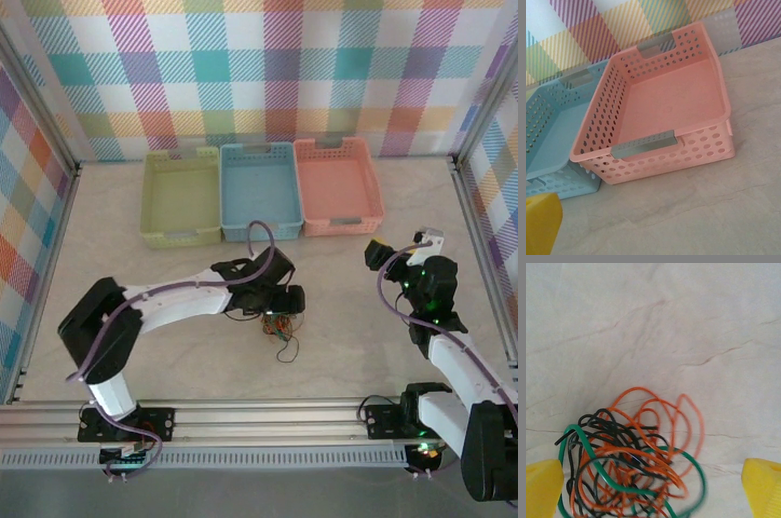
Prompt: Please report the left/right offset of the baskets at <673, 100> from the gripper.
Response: Right: 0.2 inches

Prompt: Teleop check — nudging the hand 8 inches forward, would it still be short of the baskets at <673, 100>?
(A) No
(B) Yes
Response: B

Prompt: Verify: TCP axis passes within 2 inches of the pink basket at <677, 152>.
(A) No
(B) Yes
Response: A

